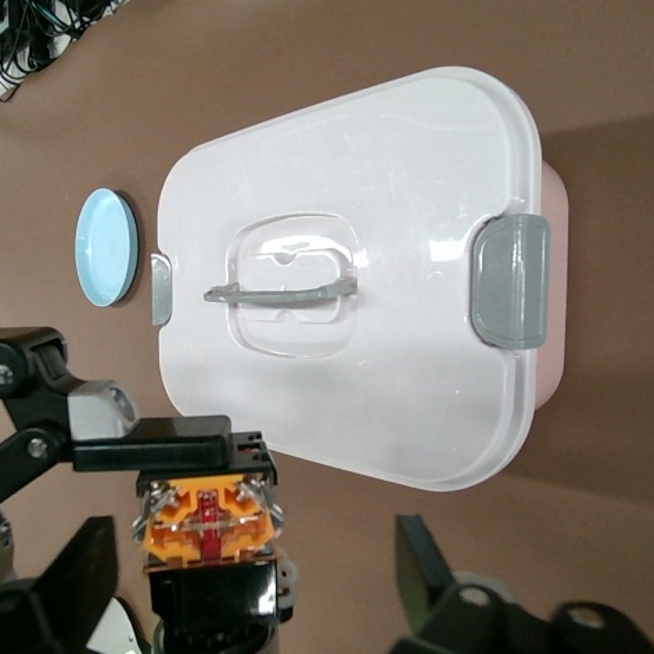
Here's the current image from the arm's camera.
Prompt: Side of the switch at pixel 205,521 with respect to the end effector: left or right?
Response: left

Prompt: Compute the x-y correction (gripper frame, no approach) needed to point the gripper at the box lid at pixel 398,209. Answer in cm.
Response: right: 7.4 centimetres / up: 11.4 centimetres

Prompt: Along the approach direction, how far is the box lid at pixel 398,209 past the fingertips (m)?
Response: approximately 0.156 metres

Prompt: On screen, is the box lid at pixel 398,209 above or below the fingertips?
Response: above

